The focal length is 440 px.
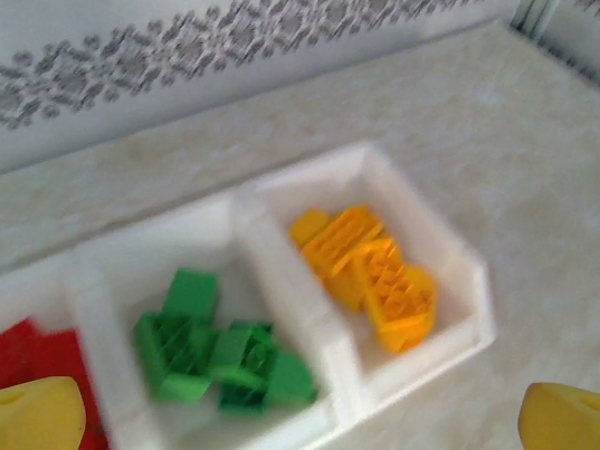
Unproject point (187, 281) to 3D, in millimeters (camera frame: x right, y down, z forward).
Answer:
(-85, 43, 329)

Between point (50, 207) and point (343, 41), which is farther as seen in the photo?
point (343, 41)

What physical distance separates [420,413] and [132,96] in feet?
1.331

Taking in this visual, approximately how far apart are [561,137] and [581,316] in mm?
232

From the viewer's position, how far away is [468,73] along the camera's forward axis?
22.47 inches

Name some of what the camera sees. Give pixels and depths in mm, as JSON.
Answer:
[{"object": "green legos", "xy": [216, 352], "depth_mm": 289}]

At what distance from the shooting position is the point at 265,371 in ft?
0.954

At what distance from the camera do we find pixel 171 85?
0.476 m

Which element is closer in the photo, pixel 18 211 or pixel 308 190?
pixel 308 190

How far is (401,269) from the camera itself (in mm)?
320

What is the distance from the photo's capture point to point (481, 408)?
31.5 cm

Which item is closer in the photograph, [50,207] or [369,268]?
[369,268]

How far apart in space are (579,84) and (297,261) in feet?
1.623

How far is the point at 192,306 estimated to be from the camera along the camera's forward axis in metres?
0.317

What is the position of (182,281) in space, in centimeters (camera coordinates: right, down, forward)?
(-8.8, 4.3, 32.9)

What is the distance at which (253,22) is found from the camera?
1.554ft

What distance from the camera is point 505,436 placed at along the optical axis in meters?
0.303

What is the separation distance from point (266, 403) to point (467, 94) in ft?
1.449
